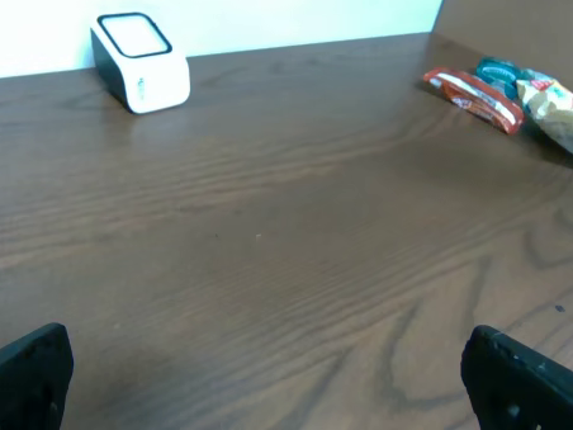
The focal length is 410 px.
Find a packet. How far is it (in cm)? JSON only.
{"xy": [477, 98], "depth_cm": 61.5}
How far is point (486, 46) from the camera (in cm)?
91.3
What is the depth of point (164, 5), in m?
0.607
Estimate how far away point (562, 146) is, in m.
0.625
